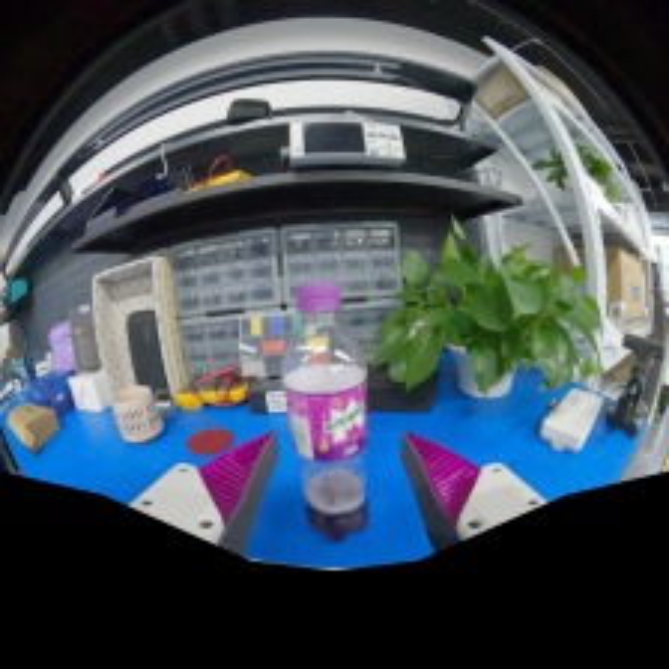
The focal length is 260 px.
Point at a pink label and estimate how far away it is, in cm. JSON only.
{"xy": [330, 428], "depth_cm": 16.2}
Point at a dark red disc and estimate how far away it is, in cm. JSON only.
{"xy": [213, 440], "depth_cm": 38.4}
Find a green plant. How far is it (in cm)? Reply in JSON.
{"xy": [446, 309], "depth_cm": 35.6}
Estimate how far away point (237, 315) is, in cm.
57.2
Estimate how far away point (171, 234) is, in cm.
65.1
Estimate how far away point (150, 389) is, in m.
0.389
